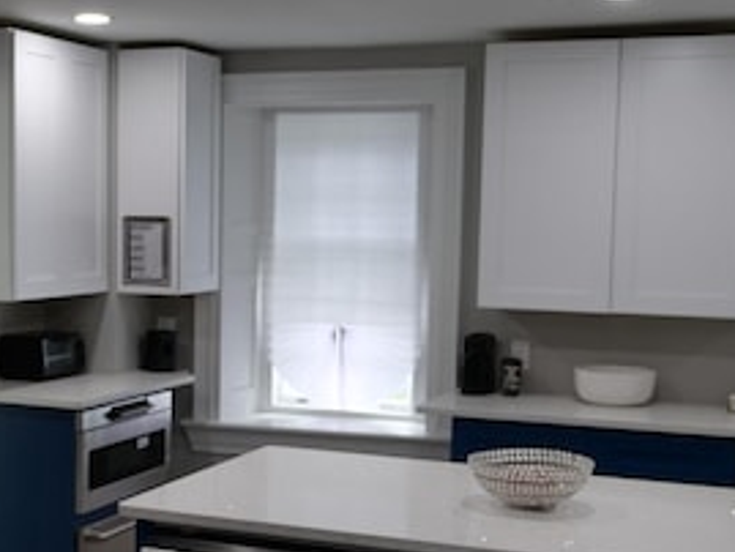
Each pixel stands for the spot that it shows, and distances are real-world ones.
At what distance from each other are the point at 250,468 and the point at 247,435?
7.84 feet

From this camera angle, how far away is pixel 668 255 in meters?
5.09

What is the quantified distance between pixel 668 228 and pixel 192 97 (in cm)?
201

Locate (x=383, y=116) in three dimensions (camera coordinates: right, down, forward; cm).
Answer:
(7, -70, 580)

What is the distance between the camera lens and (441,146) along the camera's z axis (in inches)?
222

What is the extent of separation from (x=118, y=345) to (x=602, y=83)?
2.34 metres

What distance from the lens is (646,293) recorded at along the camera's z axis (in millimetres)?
5121

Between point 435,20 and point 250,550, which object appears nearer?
point 250,550

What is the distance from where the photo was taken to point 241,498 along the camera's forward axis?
10.2 ft

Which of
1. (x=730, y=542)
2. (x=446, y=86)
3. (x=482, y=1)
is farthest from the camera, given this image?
(x=446, y=86)

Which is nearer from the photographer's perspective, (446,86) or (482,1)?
(482,1)

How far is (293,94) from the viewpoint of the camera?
5800 millimetres

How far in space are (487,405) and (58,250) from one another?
181 centimetres

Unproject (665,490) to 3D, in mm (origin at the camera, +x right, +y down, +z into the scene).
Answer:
(758, 551, 3433)

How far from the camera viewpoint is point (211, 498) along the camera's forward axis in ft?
10.1

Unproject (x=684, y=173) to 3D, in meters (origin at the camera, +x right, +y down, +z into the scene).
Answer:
(1.17, -0.38, 5.05)

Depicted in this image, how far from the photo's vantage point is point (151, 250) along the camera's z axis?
5520mm

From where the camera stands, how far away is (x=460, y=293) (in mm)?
5647

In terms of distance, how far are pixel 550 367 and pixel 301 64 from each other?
1694 millimetres

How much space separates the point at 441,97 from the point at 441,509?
2.85 meters

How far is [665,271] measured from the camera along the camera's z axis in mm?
5098

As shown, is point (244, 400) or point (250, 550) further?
point (244, 400)

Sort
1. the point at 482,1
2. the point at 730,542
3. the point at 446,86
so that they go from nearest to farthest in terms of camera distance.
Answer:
the point at 730,542 → the point at 482,1 → the point at 446,86
